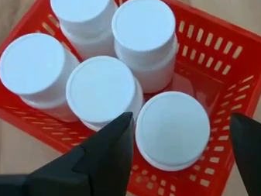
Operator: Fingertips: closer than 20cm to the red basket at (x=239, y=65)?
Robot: Yes.
